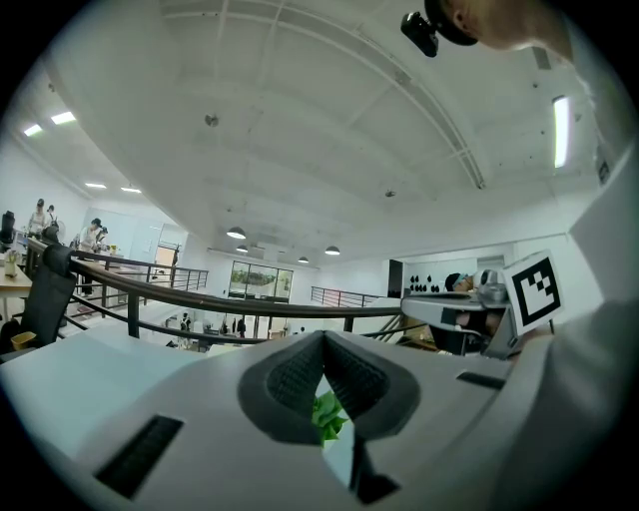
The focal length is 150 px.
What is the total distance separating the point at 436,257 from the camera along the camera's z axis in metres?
4.359

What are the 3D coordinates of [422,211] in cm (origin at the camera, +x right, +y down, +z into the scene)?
(267.1, -121.4, 337.2)

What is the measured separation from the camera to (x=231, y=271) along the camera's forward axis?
6.843m

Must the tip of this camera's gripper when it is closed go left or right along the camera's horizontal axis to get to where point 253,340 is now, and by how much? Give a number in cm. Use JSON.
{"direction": "left", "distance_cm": 39.5}

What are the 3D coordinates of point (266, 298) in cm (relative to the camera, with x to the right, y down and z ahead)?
(-272.2, 209.7, 730.6)

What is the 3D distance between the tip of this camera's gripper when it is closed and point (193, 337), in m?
0.948

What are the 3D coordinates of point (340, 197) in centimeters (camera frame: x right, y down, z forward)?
(58.6, -166.9, 394.3)

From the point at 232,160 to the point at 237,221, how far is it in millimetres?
3326

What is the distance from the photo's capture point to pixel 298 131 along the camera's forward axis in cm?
215.9

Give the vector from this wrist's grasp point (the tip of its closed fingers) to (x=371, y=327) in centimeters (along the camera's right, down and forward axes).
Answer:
(114.1, 148.9, 293.6)

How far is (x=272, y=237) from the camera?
23.551 feet

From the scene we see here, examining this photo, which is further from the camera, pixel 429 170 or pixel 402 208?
pixel 402 208

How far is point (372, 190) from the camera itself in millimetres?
3479

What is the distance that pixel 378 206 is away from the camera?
13.371ft

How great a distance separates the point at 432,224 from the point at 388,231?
135.6 cm

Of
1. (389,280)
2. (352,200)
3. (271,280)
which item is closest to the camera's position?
(352,200)

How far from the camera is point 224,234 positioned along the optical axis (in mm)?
6540

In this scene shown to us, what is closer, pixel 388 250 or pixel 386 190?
pixel 386 190

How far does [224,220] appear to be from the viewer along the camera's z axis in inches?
223.73

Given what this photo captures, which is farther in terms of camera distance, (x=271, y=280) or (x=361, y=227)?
(x=271, y=280)

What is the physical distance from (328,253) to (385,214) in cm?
221.2

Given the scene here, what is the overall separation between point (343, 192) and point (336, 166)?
2.895 feet

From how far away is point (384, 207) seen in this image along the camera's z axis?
13.357ft

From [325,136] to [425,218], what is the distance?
300.7 centimetres

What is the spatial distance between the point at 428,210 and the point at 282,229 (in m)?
5.261

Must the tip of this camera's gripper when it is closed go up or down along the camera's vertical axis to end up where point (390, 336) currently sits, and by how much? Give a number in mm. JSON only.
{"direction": "down", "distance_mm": 1789}

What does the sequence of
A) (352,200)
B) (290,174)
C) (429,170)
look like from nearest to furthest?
(429,170), (290,174), (352,200)
